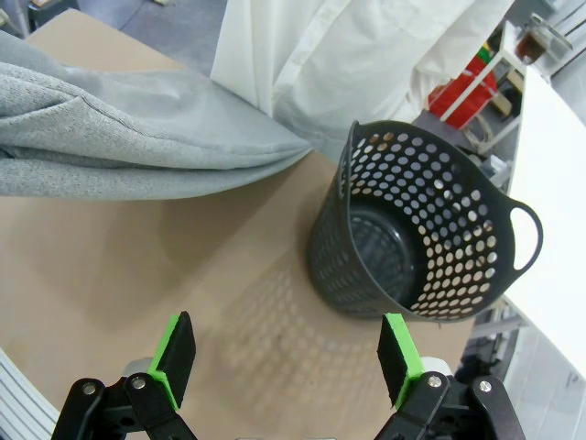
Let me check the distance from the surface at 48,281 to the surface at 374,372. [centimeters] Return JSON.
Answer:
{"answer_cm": 51.1}
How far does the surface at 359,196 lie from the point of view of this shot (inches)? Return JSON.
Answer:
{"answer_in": 20.9}
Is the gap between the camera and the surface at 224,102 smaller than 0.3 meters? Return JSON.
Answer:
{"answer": false}
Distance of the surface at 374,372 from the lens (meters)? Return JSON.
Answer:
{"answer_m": 0.467}
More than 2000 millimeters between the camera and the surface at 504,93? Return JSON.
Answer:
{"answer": true}
